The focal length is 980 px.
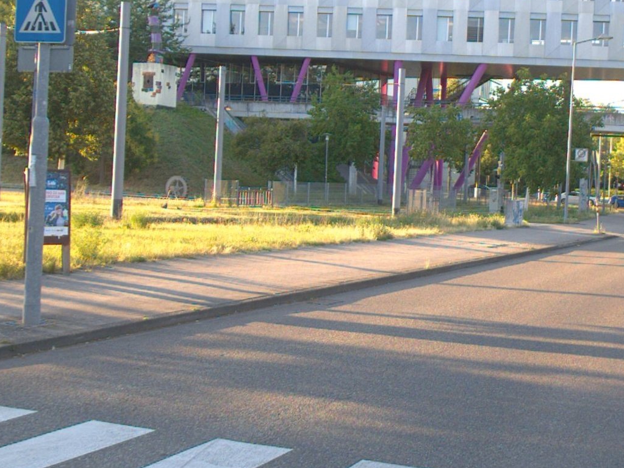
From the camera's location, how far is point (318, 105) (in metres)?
69.6

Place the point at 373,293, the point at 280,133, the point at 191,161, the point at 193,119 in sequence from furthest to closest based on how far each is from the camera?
the point at 193,119 > the point at 191,161 > the point at 280,133 > the point at 373,293

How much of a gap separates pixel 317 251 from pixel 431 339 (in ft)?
31.6

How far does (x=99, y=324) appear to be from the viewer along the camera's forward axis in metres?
10.1

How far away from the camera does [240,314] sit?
38.6 ft

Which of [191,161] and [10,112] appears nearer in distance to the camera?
[10,112]

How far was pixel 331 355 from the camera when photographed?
9.07 m

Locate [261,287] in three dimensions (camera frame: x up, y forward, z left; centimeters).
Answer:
(-68, 1359, 69)

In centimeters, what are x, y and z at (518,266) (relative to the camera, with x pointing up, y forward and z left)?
(-66, 2008, -424)

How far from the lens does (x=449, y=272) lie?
1834 centimetres

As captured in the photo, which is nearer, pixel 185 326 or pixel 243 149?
pixel 185 326

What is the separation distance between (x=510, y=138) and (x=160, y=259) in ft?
141

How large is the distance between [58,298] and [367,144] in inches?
2153

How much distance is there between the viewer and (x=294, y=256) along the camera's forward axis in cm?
1843

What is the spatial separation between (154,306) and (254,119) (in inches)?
2204

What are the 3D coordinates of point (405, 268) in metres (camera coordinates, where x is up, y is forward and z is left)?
(-0.58, 17.49, -1.66)

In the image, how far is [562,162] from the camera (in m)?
54.7

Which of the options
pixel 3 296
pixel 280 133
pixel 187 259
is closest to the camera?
pixel 3 296

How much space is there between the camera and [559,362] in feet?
28.6

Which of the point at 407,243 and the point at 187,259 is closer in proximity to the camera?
the point at 187,259

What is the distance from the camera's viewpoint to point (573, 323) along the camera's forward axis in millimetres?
11616

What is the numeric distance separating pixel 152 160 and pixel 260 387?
55.5m

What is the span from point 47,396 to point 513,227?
2889 centimetres
